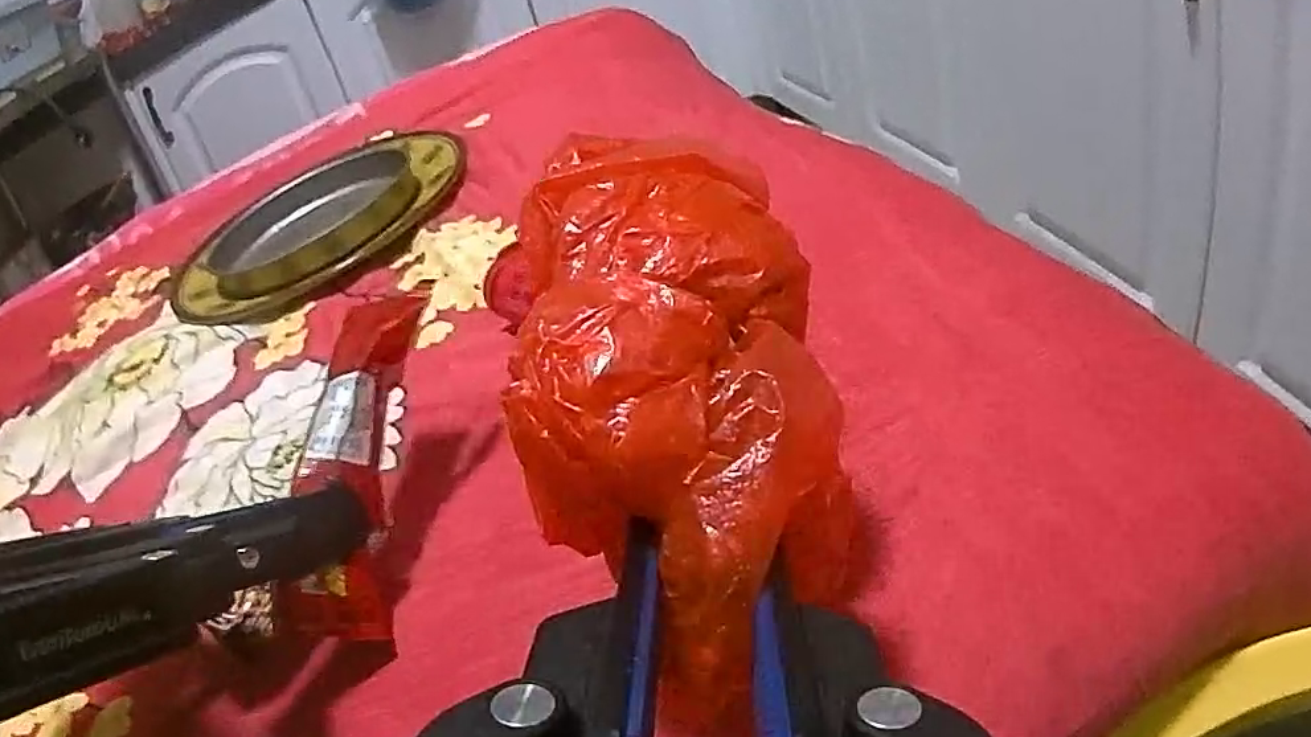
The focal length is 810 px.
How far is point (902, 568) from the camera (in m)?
0.178
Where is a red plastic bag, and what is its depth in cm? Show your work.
Location: (668, 390)
Edges: (516, 452), (827, 380)
Size in pixels = √((827 - 516)² + (452 - 380)²) = 319 px
Real size ≈ 4.9 cm
Depth = focal length × real size / size in pixels = 810 × 4.9 / 319 = 12.4 cm
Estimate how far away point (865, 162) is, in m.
0.323
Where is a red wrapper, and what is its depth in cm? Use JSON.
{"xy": [338, 600], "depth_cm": 18.8}
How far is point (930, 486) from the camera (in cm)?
19.4
